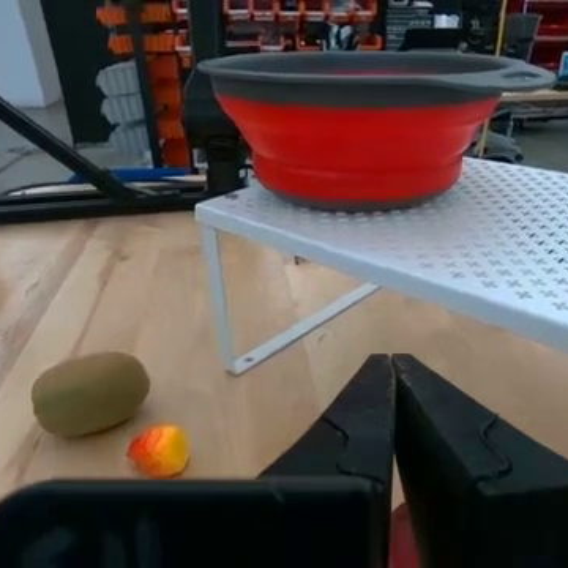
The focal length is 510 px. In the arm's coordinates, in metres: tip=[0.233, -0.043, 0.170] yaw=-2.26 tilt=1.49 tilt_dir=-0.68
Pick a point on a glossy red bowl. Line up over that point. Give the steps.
Glossy red bowl: at (358, 120)
Going straight down, the gripper lands: below the picture
Error right in the picture ≈ 0.000 m
Error up in the picture ≈ 0.168 m
Picture right, in the arm's axes = (cos(yaw), sin(yaw)) = (cos(-2.26), sin(-2.26)) = (-0.636, -0.772)
Picture up, in the arm's axes = (-sin(yaw), cos(yaw)) = (0.772, -0.636)
Move = error right · picture right + error up · picture up = 0.000 · (-0.636, -0.772) + 0.168 · (0.772, -0.636) = (0.130, -0.107) m
Goal = tip + move = (0.233, -0.043) + (0.130, -0.107) = (0.363, -0.150) m
Distance to move = √(0.130² + (-0.107)²) = 0.168 m
Lined up before the move (within 0.02 m)? 0.168 ≥ 0.02, so no
